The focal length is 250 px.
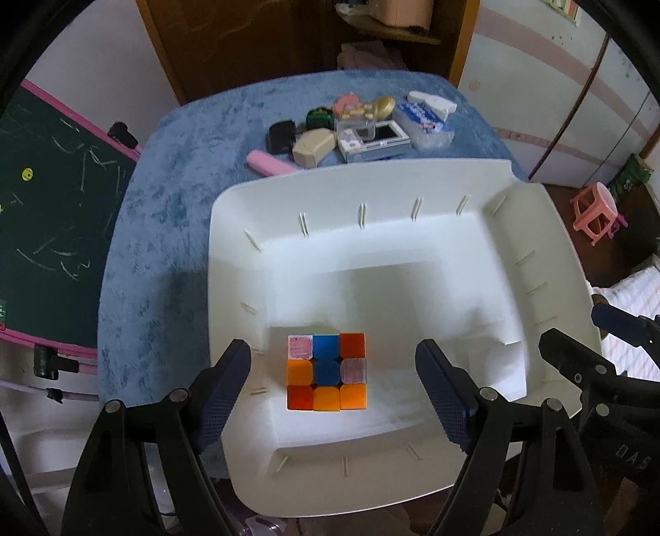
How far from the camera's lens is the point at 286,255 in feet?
0.83

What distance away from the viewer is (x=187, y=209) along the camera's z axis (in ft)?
0.93

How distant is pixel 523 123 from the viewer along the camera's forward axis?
72.6cm

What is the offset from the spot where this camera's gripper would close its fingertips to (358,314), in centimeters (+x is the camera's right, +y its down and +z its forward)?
(2.6, 0.1, 9.9)

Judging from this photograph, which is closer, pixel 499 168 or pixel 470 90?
pixel 499 168

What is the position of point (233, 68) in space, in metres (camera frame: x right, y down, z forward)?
(-0.510, -1.085, 0.918)

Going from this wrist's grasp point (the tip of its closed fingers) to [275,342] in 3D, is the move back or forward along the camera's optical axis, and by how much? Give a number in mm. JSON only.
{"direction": "forward", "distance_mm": 92}

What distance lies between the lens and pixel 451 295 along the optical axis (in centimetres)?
23.2

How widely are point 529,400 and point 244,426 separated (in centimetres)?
26.6

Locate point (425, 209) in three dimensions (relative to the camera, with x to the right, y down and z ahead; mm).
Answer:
(100, -71, 250)

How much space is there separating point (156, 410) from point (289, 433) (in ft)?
0.54

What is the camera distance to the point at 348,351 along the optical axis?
0.548 ft

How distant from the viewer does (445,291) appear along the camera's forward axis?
0.23 m

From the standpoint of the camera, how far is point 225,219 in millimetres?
188

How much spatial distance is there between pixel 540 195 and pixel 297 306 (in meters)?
0.27

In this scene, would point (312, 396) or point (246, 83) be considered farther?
point (246, 83)

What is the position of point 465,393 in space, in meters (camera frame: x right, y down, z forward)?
(0.046, 0.040, 0.072)

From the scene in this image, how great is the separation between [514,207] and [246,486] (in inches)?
13.98

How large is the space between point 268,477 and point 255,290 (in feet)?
0.56

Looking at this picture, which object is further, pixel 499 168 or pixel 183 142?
pixel 183 142

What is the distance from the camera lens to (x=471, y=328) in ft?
0.72

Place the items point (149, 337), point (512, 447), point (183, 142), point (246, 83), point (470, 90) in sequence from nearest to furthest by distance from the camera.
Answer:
point (512, 447)
point (149, 337)
point (183, 142)
point (470, 90)
point (246, 83)

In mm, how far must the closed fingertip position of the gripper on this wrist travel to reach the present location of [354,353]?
43

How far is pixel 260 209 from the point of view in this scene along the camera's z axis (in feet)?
0.69

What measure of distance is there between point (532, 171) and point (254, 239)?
1566 mm

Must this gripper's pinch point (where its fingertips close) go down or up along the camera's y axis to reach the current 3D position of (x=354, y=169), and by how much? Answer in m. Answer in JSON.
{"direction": "up", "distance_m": 0.119}

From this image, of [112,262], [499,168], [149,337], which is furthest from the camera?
[112,262]
